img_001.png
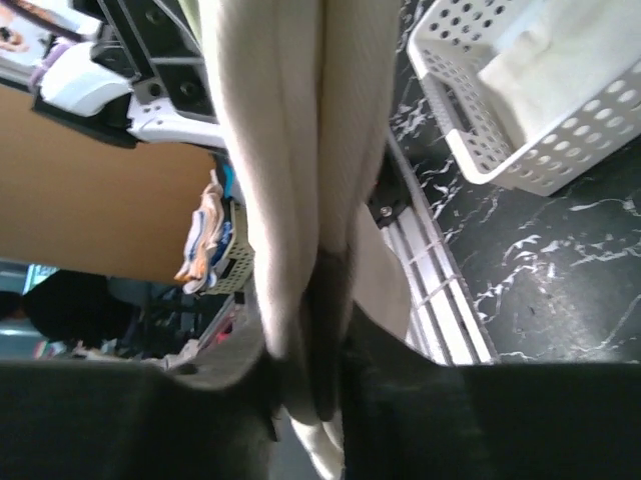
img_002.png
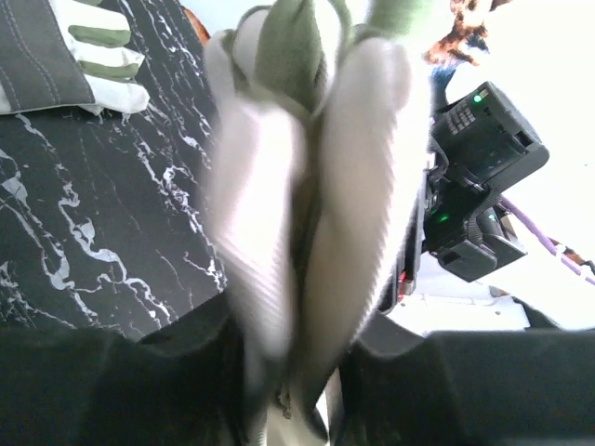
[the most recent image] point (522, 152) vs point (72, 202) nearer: point (522, 152)
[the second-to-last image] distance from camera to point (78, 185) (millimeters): 1016
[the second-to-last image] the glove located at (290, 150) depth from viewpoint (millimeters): 72
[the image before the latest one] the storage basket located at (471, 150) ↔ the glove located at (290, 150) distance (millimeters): 279
